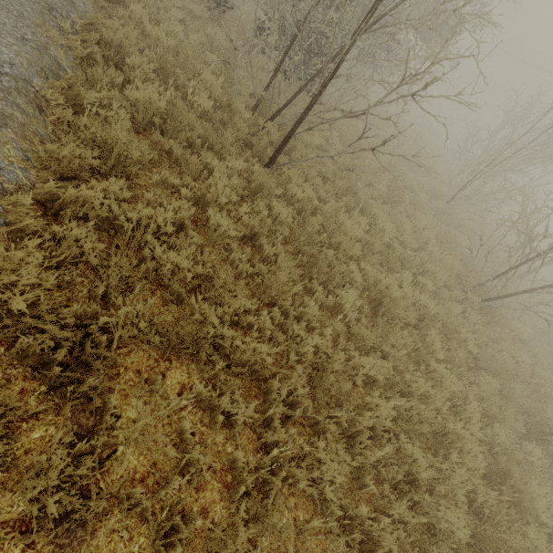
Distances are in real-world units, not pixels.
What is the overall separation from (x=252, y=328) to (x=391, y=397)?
2.52 metres

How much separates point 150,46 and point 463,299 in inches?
414

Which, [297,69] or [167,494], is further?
[297,69]

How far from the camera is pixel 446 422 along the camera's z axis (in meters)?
4.54

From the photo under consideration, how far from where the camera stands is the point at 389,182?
1080cm

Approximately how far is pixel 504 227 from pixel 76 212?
25.9m

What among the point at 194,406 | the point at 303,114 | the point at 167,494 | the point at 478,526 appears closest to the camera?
the point at 167,494

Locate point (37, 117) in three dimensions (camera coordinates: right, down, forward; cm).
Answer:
(-289, -193, 350)

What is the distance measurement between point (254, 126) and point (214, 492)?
21.6ft

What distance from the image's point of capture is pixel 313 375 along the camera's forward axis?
12.6 ft

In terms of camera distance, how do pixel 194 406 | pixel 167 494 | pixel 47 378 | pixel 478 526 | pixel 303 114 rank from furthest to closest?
pixel 303 114 → pixel 478 526 → pixel 194 406 → pixel 167 494 → pixel 47 378

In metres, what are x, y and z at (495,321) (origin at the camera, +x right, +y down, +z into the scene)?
(6.66, 1.36, 8.91)

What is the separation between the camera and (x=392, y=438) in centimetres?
406

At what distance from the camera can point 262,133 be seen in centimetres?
673

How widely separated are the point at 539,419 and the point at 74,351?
29.1ft

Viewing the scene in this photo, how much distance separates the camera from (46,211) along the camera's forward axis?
3.20 metres

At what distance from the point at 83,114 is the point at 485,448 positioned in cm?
849

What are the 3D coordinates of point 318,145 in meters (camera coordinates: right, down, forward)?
(1.35, -4.16, 9.25)

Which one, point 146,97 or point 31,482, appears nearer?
point 31,482

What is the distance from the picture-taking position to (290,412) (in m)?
3.32

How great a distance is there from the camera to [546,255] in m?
7.66

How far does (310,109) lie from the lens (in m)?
5.50

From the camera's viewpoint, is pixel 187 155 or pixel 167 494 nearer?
pixel 167 494
